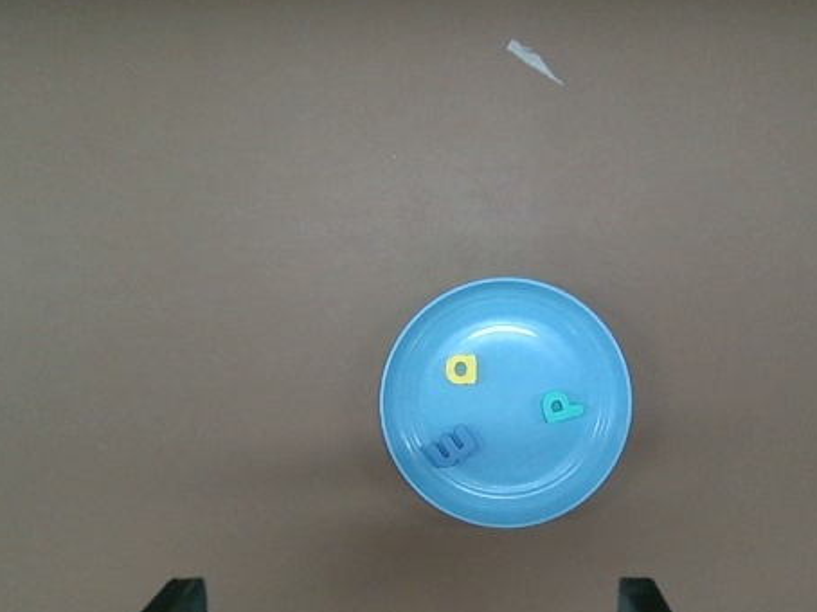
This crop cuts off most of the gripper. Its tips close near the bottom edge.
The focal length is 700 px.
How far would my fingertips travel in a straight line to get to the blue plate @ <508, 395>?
404 millimetres.

